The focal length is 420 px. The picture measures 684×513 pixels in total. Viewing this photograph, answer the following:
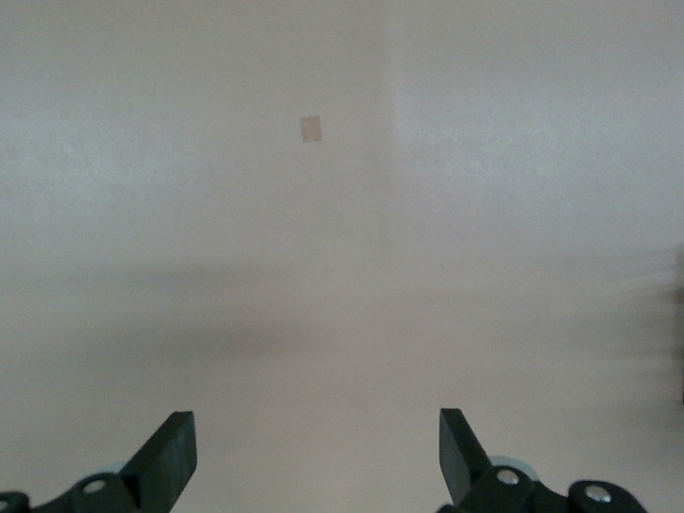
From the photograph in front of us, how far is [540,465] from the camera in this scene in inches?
22.43

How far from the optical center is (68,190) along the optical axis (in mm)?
512

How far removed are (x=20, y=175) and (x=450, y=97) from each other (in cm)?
53.8

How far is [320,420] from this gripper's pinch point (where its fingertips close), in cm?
42.3

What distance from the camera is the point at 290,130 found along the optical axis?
19.86 inches

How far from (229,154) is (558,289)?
17.81 inches

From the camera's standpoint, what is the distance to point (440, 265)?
0.530 meters

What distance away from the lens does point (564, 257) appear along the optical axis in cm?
52.9

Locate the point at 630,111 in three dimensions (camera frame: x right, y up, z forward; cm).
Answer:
(35.0, 18.4, 50.5)

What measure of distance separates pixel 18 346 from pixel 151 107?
35.9cm

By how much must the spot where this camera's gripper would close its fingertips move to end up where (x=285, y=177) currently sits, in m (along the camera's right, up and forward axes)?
(-0.063, 0.165, 0.348)

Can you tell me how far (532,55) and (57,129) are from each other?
1.919ft

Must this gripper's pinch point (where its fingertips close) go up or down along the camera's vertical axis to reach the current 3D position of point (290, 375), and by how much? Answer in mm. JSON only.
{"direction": "down", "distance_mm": 90}

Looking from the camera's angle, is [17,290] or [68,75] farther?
[17,290]

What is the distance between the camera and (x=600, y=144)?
0.510 metres

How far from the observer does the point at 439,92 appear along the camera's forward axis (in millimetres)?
500

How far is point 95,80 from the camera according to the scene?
494mm

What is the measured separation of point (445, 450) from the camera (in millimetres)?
139

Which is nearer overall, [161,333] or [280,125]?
[280,125]

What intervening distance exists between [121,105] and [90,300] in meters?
0.250

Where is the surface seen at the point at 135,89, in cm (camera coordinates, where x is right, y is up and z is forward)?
(-25.4, 20.8, 49.6)

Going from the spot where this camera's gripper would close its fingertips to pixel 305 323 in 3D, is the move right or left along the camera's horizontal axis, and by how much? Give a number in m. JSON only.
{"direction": "left", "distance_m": 0.042}

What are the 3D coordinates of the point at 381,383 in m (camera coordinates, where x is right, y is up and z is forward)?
(0.048, -0.162, 0.551)

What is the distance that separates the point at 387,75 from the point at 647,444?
23.77 inches
